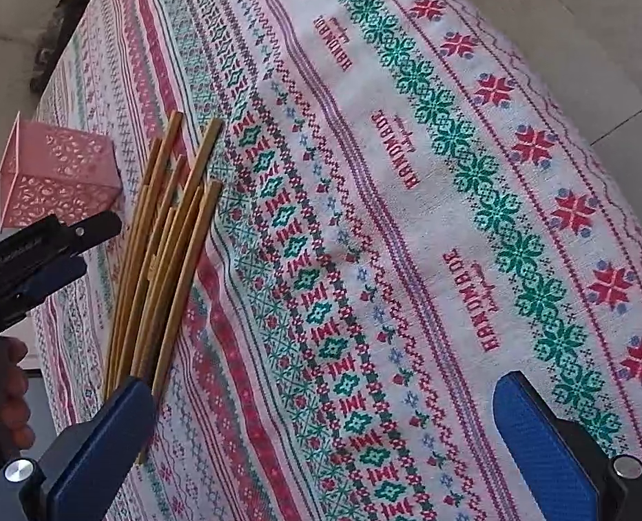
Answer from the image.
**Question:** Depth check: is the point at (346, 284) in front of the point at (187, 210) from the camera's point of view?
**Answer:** Yes

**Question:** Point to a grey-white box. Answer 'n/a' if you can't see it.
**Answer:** n/a

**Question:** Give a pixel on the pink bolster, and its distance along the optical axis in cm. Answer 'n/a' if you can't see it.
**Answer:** n/a

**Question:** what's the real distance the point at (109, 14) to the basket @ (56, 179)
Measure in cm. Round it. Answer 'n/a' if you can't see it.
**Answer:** 27

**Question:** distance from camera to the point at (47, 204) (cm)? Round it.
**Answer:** 31

